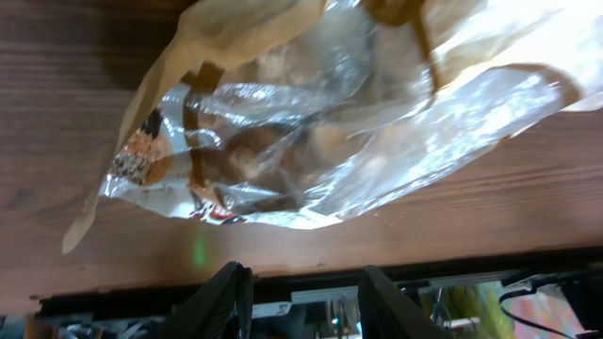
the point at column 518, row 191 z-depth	23.0 cm
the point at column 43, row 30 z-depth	9.1 cm
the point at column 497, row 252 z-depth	37.2 cm
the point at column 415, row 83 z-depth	7.8 cm
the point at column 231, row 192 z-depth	11.2 cm
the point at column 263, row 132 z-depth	10.4 cm
